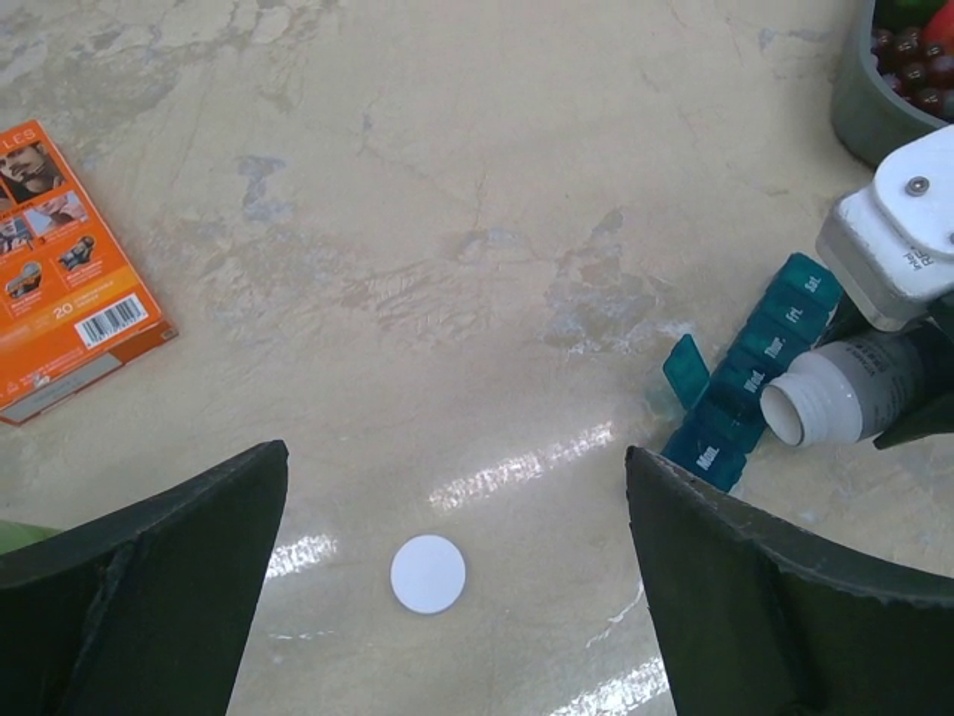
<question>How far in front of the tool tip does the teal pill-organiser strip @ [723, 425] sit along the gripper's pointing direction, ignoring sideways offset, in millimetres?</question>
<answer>Approximately 111 millimetres</answer>
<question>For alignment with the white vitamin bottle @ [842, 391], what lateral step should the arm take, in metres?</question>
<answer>Right: 0.176 metres</answer>
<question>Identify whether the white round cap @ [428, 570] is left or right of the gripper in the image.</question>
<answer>Left</answer>
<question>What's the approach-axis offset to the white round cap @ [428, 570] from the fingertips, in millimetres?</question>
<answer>Approximately 41 millimetres</answer>
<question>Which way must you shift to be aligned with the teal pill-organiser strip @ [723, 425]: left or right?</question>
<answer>Right</answer>
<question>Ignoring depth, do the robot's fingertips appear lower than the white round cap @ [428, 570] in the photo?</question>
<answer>No</answer>
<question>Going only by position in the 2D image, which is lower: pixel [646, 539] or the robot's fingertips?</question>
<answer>Pixel [646, 539]</answer>
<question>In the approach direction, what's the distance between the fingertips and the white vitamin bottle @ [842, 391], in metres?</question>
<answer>Approximately 0.088 metres</answer>
